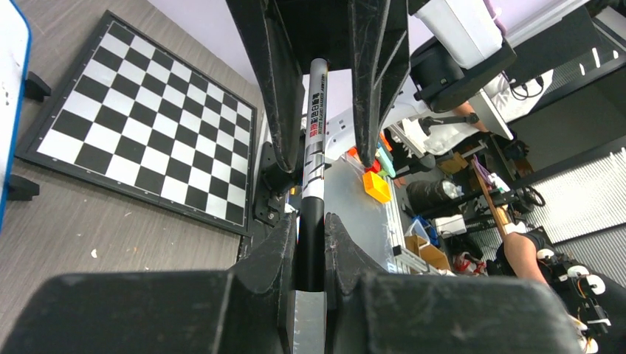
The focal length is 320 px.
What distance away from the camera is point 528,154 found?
166.47 inches

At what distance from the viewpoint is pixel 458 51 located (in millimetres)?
381

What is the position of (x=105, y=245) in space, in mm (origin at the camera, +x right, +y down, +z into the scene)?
(-251, 80, 384)

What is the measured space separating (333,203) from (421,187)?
2.909 meters

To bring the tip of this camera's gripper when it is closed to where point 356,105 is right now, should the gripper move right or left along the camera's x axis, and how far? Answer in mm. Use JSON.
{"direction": "right", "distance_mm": 23}

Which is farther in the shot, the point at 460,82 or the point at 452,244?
the point at 452,244

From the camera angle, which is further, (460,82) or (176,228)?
(176,228)

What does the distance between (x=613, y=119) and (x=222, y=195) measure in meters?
4.972

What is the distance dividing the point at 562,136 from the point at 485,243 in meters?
1.876

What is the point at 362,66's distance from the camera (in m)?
0.141

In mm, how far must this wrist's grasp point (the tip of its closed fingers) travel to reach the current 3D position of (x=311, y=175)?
20

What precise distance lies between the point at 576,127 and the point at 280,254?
518.6 centimetres

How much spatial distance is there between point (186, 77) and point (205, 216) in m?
0.278

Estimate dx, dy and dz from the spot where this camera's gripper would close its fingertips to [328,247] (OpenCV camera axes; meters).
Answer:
(0.007, 0.003, -0.052)

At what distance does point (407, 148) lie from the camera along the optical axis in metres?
1.723

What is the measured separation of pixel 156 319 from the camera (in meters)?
0.031

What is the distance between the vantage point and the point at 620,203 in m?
3.246

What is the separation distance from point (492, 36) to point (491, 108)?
2.437ft

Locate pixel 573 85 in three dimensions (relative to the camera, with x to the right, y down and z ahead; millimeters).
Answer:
(3337, -1194, 4040)

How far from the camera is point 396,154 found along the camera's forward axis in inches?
69.60

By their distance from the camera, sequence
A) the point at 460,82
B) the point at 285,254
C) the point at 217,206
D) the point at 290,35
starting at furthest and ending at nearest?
1. the point at 217,206
2. the point at 460,82
3. the point at 290,35
4. the point at 285,254

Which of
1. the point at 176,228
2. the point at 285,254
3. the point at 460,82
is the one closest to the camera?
the point at 285,254

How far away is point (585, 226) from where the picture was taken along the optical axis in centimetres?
336.1

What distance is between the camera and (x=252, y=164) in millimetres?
618

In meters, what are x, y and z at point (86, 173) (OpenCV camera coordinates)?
(-0.276, -0.007, 0.385)

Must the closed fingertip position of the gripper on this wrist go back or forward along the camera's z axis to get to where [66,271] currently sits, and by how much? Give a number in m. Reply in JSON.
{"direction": "forward", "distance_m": 0.194}
